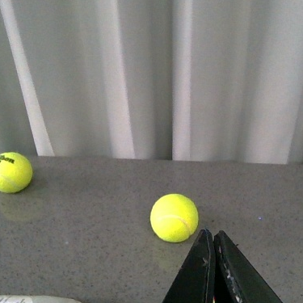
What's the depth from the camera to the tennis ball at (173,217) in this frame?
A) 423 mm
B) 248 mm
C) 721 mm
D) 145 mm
A
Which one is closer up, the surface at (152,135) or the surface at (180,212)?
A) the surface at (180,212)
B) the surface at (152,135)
A
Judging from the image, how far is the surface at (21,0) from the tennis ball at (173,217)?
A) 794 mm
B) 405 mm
B
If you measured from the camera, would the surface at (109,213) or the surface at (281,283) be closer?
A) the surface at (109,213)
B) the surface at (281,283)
B
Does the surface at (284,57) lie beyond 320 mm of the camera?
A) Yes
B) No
A
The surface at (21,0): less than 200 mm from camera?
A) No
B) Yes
A
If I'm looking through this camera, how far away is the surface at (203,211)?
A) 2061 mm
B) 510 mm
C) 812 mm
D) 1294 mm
B
